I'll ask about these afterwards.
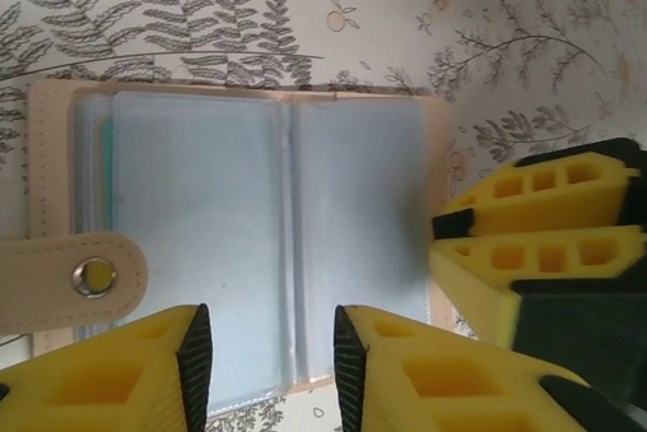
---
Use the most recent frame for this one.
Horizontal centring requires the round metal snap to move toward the right.
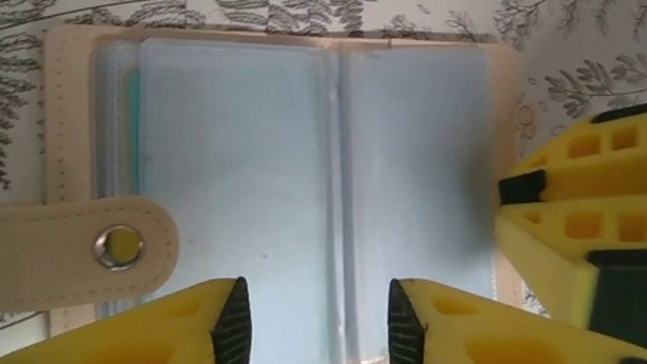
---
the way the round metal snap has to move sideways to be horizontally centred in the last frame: right.
